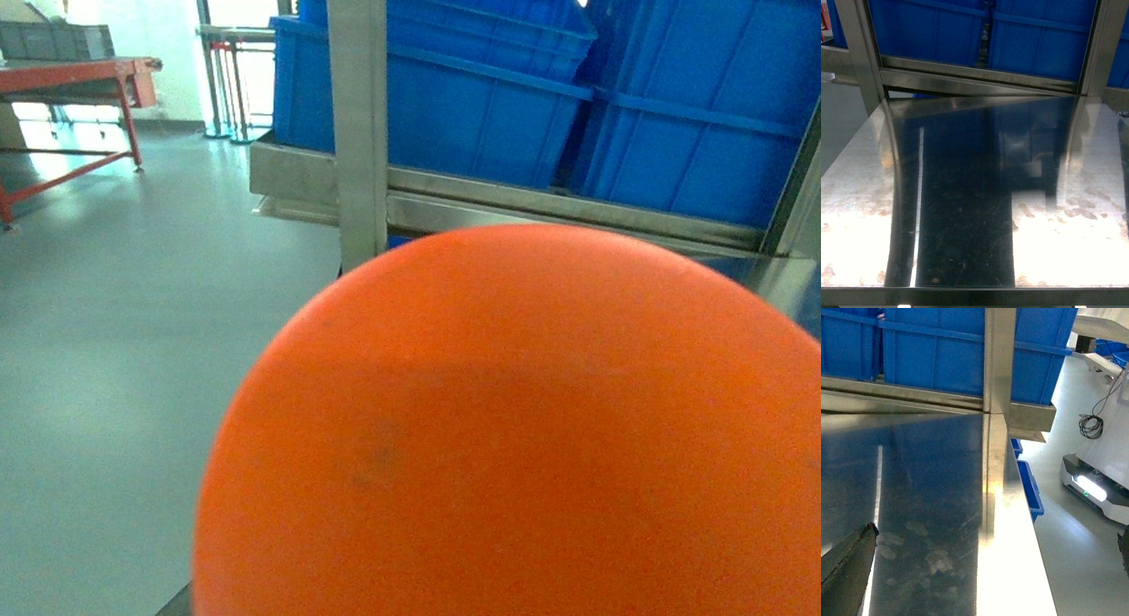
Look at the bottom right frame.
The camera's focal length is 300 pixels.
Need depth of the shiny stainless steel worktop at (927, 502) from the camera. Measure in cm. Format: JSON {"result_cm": 44.4}
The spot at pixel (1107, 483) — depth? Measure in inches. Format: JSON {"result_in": 60.1}
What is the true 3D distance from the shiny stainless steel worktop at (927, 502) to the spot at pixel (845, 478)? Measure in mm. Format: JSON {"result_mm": 153}
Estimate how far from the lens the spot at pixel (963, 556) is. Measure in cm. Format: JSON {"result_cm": 35.6}
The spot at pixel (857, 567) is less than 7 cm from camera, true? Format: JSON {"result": false}
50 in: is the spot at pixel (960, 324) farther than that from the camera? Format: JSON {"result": false}
